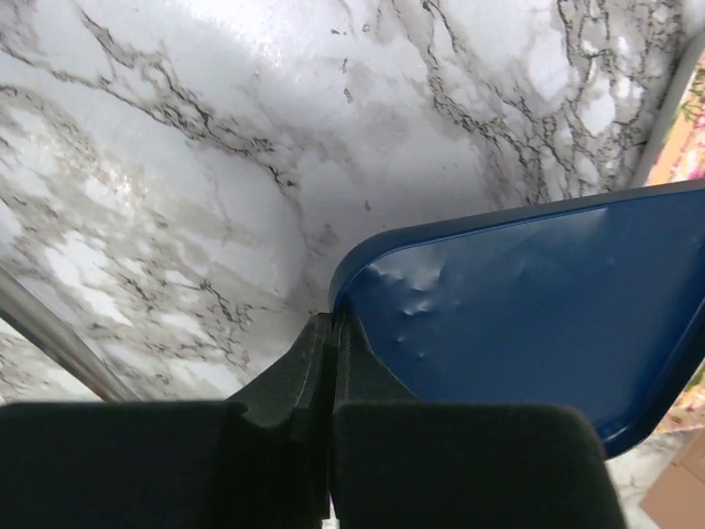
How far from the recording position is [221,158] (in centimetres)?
19.2

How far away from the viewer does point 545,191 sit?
249 mm

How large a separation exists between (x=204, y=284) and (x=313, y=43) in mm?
123

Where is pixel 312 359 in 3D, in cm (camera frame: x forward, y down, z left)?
(10.0, 2.1, 1.0)

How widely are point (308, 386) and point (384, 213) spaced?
0.15m

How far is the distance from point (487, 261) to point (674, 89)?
0.19m

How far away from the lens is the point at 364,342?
0.371 ft

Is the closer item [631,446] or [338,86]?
[338,86]

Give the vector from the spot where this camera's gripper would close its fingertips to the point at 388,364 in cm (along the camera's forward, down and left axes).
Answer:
(1.5, 1.7, -1.9)

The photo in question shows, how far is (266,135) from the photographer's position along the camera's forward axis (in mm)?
193

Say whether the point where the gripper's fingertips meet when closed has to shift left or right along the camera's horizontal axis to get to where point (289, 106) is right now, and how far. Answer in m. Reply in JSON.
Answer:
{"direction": "left", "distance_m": 0.023}

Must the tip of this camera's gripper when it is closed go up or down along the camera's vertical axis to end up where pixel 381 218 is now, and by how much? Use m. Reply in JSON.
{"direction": "up", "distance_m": 0.045}

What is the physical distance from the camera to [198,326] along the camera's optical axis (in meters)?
0.22

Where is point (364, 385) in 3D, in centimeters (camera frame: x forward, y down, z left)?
(8.5, 2.3, -0.2)

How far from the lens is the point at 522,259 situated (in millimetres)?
151

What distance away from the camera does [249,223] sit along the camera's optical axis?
20.8 centimetres

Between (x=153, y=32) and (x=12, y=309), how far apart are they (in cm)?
13.5

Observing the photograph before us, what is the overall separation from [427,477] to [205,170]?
18.7 centimetres

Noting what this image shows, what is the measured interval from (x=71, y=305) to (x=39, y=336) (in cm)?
1.9

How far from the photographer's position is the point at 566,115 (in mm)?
232

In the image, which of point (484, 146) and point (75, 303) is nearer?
point (75, 303)

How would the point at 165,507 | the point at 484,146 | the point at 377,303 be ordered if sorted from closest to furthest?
the point at 165,507 < the point at 377,303 < the point at 484,146

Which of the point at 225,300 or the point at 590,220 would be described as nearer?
the point at 590,220

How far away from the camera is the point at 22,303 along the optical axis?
0.629 feet

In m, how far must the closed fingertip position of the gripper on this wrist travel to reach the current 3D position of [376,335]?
0.01

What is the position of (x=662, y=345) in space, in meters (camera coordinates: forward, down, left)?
(0.219, 0.039, -0.157)

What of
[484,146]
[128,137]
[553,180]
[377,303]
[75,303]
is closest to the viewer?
[377,303]
